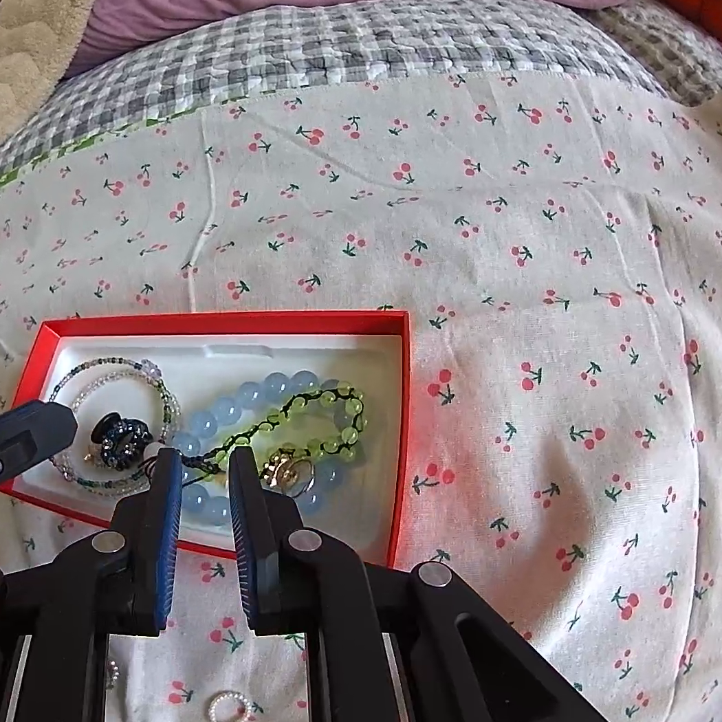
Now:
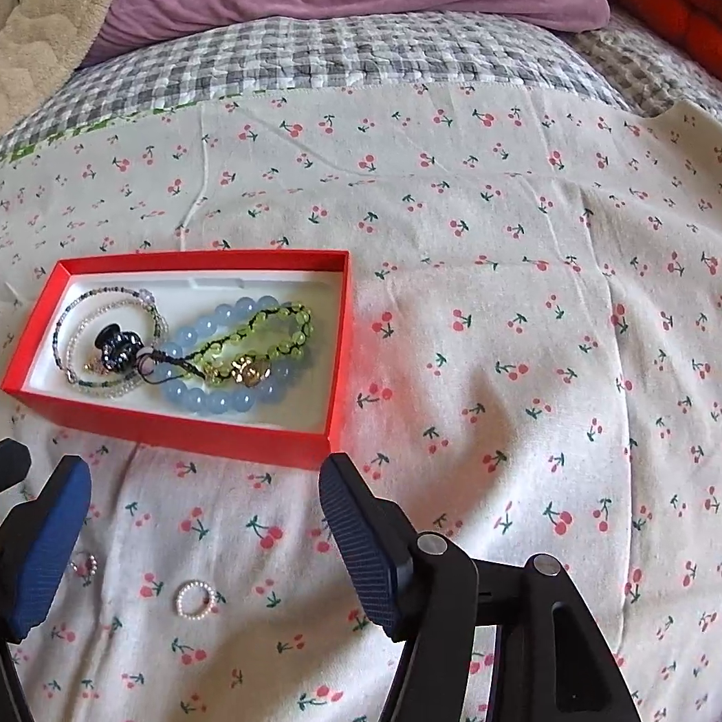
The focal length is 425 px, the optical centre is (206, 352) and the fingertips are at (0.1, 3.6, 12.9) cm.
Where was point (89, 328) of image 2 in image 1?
[85, 406]
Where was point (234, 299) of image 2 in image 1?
[262, 374]
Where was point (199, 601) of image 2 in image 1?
[234, 710]
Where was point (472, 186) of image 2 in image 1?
[531, 202]
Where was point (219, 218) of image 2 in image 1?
[233, 253]
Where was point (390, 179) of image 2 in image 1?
[436, 194]
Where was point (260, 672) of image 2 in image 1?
out of view
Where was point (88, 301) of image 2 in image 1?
[81, 375]
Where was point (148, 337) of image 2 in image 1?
[157, 425]
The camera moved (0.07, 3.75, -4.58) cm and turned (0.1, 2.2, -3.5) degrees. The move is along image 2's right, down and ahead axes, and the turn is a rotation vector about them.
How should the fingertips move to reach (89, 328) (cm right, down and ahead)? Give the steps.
Same point in image 1: (85, 406)
Lens distortion: small
With the camera's turn undone = (85, 406) rotated by (-0.1, -2.2, 3.5) degrees = (64, 399)
Disparity in y = 399 - 328 = 71 px
Pixels from centre = 399 - 352 = 47 px
Depth = (focal length · move down - pixels from centre · move ahead) / disparity = (425 · 3.75 - 47 · (-4.58)) / 71 = (1593.75 - (-215.26)) / 71 = 1809.01 / 71 = 25.5 cm
Right of the camera ≈ -7.2 cm
Down from the camera ≈ -1.5 cm
From the fingertips = (right, down, depth) - fingertips = (-7.2, -1.5, 25.5) - (0.1, 3.6, 12.9) = (-7.3, -5.1, 12.6) cm
Between the fingers? no
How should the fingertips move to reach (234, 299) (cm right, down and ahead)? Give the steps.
Same point in image 1: (262, 374)
Lens distortion: small
With the camera's turn undone = (262, 374) rotated by (-0.1, -2.2, 3.5) degrees = (244, 378)
Disparity in y = 378 - 299 = 79 px
Pixels from centre = 378 - 352 = 26 px
Depth = (focal length · move down - pixels from centre · move ahead) / disparity = (425 · 3.75 - 26 · (-4.58)) / 79 = (1593.75 - (-119.08)) / 79 = 1712.83 / 79 = 21.7 cm
Right of the camera = (x - centre x) · depth / focal length = (234 - 206) · 21.7 / 425 = 1.4 cm
Down from the camera = (y - centre y) · depth / focal length = (299 - 352) · 21.7 / 425 = -2.7 cm
From the fingertips = (right, down, depth) - fingertips = (1.4, -2.7, 21.7) - (0.1, 3.6, 12.9) = (1.3, -6.3, 8.8) cm
Between the fingers? no
